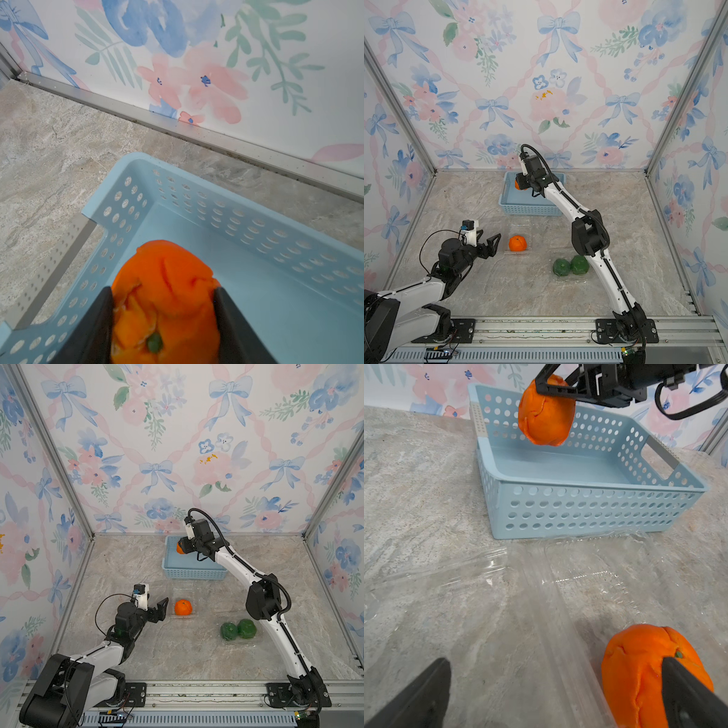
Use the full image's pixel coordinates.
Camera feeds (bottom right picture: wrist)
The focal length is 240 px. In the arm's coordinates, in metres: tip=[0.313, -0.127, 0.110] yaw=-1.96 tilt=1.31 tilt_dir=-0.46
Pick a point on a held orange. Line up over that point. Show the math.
Held orange: pixel (545, 415)
Spot straight below the gripper: (516, 725)
Error right in the picture ≈ -0.017 m (as if seen from straight overhead; perspective puts the point's pixel right of the landing spot)
Error up in the picture ≈ 0.239 m
Picture right, in the arm's axes = (cos(yaw), sin(yaw)) = (cos(-1.96), sin(-1.96)) = (-0.379, -0.925)
Picture up, in the arm's axes = (-sin(yaw), cos(yaw)) = (0.925, -0.379)
Move = error right * picture right + error up * picture up = -0.017 * (-0.379, -0.925) + 0.239 * (0.925, -0.379) = (0.228, -0.075) m
Target = tip + move = (0.313, -0.127) + (0.228, -0.075) = (0.541, -0.202) m
Distance to move = sqrt(0.228^2 + (-0.075)^2) = 0.240 m
Lined up before the move (within 0.02 m)? 0.240 >= 0.02, so no
